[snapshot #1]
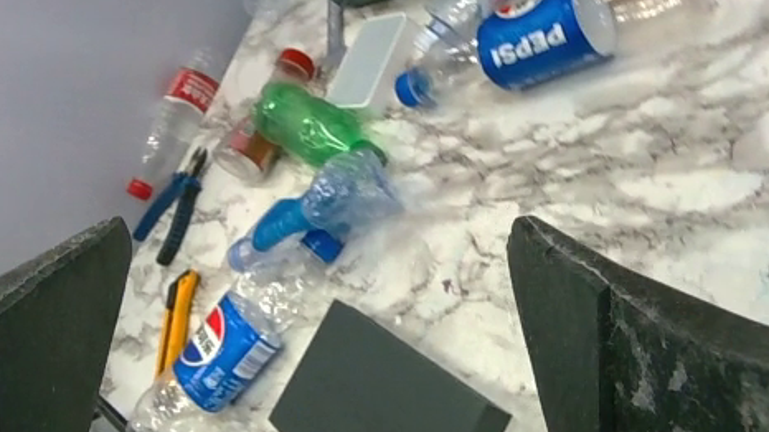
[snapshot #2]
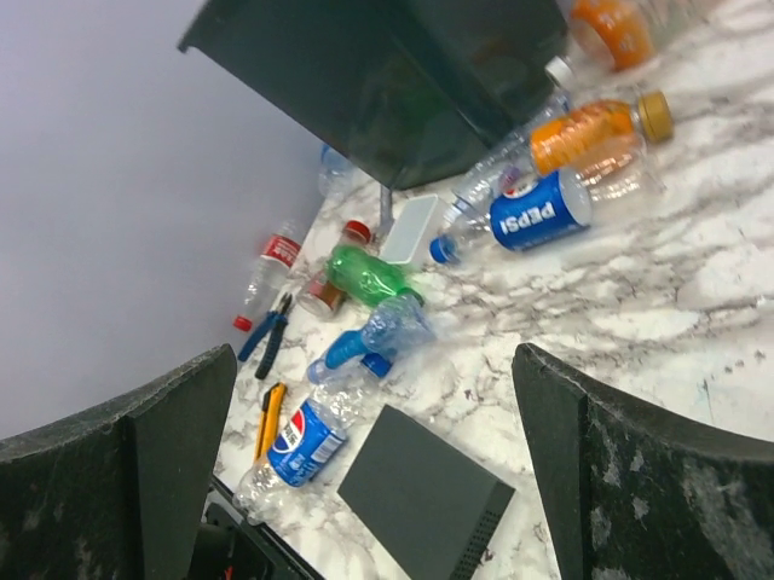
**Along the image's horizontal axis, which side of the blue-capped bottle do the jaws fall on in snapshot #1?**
left

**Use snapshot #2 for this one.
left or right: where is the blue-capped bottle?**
right

